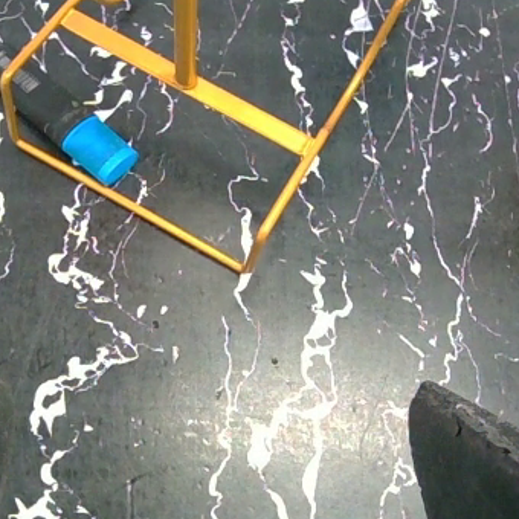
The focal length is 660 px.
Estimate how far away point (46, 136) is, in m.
0.362
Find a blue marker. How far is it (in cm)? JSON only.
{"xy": [63, 118], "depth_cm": 35.3}
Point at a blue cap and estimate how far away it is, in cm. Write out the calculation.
Pixel: (95, 145)
Endpoints: (74, 126), (123, 175)
Size in pixels = √((123 − 74)² + (175 − 126)²) = 69 px
Real size ≈ 3.7 cm
Depth = focal length × real size / size in pixels = 660 × 3.7 / 69 = 35.4 cm
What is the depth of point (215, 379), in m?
0.334
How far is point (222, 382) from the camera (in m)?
0.334
